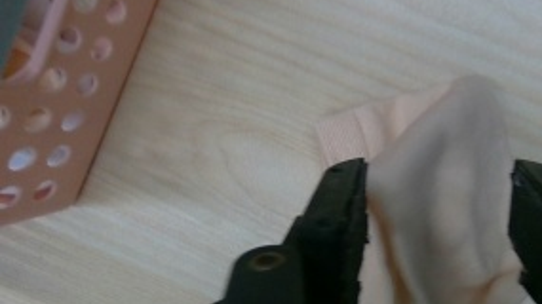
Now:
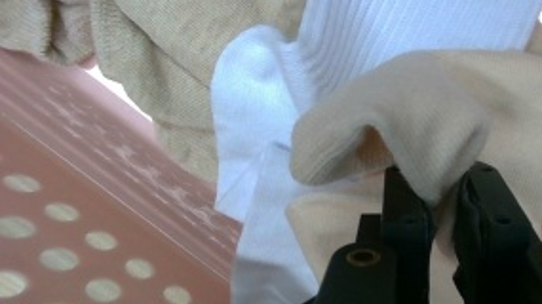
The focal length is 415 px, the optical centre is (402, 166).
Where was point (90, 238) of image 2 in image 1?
out of view
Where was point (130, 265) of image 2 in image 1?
out of view
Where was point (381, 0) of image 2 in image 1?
out of view
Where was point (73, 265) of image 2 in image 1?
out of view
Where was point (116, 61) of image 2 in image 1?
out of view
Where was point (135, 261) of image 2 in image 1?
out of view
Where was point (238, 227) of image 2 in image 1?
out of view
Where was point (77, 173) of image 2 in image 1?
out of view
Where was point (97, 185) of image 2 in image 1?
out of view
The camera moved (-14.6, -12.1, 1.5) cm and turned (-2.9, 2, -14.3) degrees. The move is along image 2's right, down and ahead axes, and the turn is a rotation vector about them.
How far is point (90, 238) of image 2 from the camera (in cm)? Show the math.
Same point in image 1: out of view, so can't triangulate
Estimated depth ~ 13.1 cm
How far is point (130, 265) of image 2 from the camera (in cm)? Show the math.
Same point in image 1: out of view, so can't triangulate
Estimated depth ~ 13.3 cm
